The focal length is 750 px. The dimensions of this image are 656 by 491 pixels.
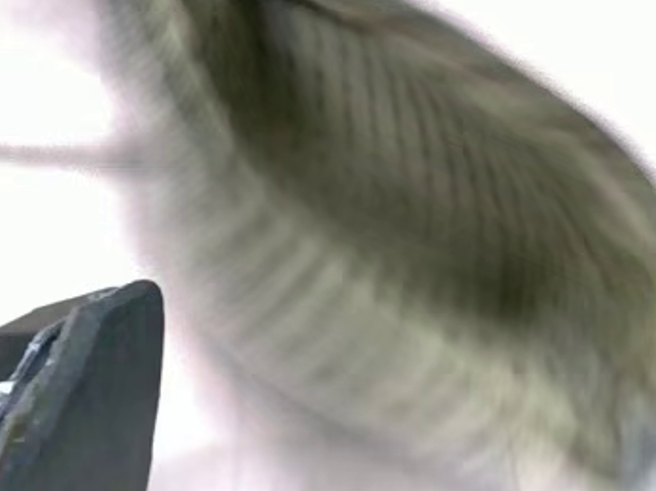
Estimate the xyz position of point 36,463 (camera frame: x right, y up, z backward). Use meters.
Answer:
(-0.024, -0.018, -0.062)

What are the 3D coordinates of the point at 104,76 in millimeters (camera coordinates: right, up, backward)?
(-53, 40, -176)

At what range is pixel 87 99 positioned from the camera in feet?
0.57

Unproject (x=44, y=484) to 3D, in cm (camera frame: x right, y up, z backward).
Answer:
(-2.4, -2.0, -6.3)

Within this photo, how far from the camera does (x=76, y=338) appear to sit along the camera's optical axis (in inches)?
2.94

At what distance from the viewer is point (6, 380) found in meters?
0.07

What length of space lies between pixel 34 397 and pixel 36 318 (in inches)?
0.59

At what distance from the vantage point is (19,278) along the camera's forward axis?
0.15 m

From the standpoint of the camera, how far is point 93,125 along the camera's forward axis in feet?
0.56

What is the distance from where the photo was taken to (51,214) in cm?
16.1

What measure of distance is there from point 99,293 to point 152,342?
0.01 meters

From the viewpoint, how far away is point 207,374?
166mm

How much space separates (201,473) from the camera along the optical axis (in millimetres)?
158

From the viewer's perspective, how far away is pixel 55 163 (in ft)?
0.54
